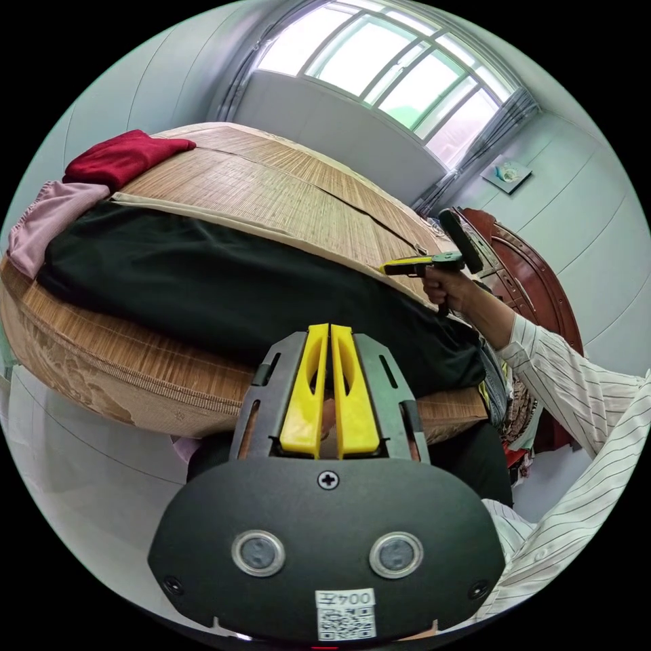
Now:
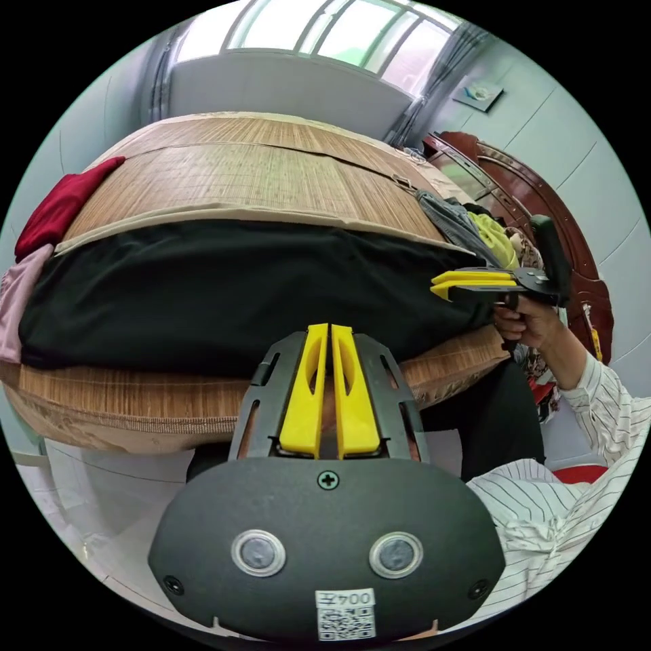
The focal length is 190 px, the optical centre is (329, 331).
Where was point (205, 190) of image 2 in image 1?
[271, 213]
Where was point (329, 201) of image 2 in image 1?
[365, 257]
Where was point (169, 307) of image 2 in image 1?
[240, 303]
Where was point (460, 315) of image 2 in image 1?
[451, 374]
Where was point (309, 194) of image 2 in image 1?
[350, 247]
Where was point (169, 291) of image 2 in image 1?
[240, 290]
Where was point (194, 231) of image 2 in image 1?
[266, 248]
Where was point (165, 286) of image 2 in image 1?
[238, 284]
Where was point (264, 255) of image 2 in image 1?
[320, 290]
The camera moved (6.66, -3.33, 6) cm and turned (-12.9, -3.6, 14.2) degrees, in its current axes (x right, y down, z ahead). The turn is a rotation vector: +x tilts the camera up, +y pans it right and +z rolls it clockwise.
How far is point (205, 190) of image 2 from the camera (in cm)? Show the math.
Match in image 1: (271, 213)
Lens distortion: too large to triangulate
Estimated depth ≈ 28.7 cm
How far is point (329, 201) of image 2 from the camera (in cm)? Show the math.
Match in image 1: (365, 257)
Lens distortion: too large to triangulate
Estimated depth ≈ 40.1 cm
